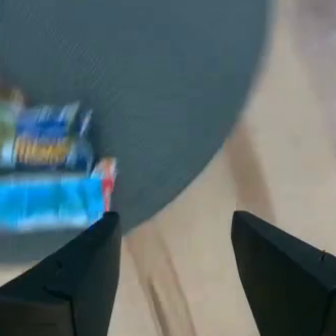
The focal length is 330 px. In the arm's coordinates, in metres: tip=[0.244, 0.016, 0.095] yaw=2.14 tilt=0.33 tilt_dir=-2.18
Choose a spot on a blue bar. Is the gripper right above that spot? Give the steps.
Blue bar: at (33, 204)
Where the gripper would land: (190, 193)
Error right in the picture: about -0.096 m
Error up in the picture: about -0.007 m
Picture right, in the arm's axes = (cos(yaw), sin(yaw)) = (cos(2.14), sin(2.14)) = (-0.539, 0.842)
Picture up, in the arm's axes = (-sin(yaw), cos(yaw)) = (-0.842, -0.539)
Move = error right * picture right + error up * picture up = -0.096 * (-0.539, 0.842) + (-0.007) * (-0.842, -0.539) = (0.058, -0.077) m
Goal = tip + move = (0.244, 0.016) + (0.058, -0.077) = (0.302, -0.061) m
Distance to move = sqrt(0.058^2 + (-0.077)^2) = 0.096 m
Lined up (within 0.02 m)? 0.096 >= 0.02, so no
